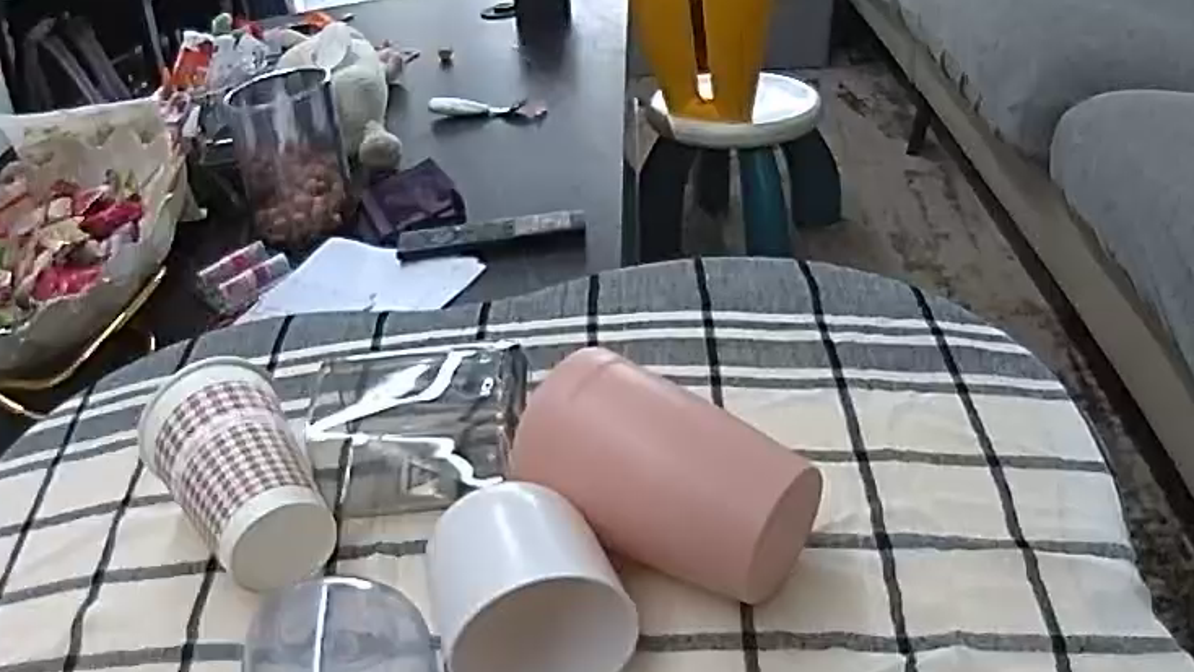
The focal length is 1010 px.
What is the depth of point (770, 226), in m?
1.496
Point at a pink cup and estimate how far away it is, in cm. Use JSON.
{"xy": [666, 488], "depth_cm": 36.7}
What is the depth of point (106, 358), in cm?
71.0
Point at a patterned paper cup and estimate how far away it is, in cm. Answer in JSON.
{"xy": [235, 466], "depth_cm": 38.6}
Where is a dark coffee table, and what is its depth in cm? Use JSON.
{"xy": [511, 74], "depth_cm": 119.4}
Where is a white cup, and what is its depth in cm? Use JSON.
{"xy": [529, 594], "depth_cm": 32.3}
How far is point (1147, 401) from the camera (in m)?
0.991
